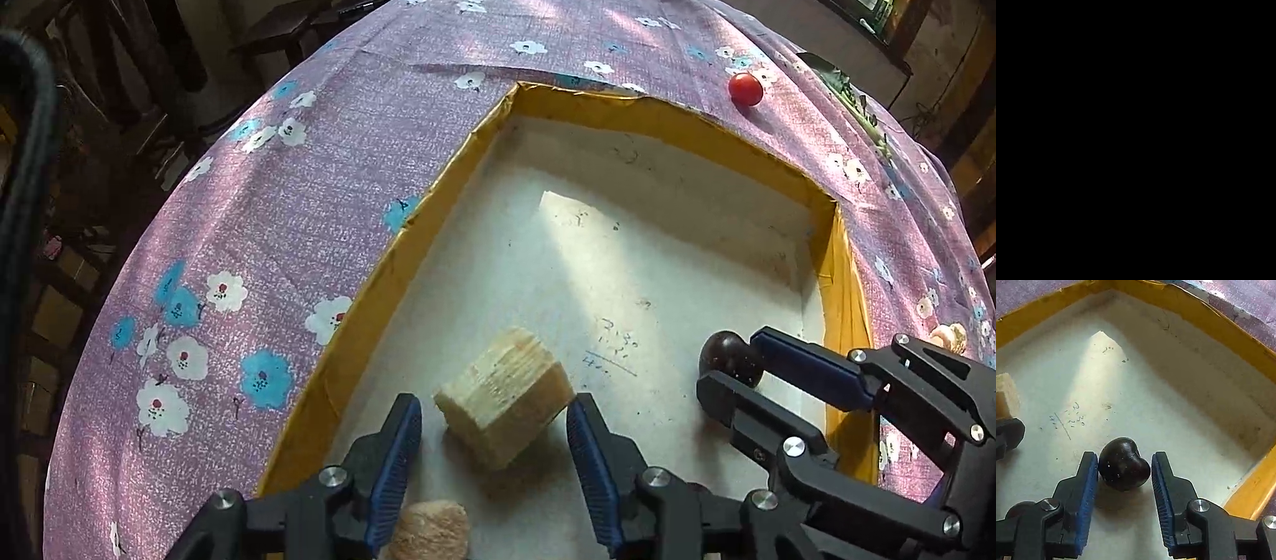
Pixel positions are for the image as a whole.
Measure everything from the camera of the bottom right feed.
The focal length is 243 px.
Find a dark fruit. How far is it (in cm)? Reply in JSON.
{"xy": [1124, 469], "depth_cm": 11.1}
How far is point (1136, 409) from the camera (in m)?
0.16
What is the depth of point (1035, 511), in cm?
7.3
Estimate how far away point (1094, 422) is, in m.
0.15
